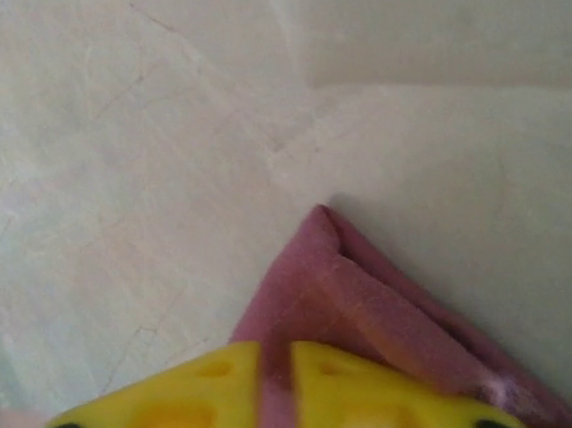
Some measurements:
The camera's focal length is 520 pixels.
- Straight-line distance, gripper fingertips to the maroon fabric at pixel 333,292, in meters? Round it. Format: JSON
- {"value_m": 0.02}
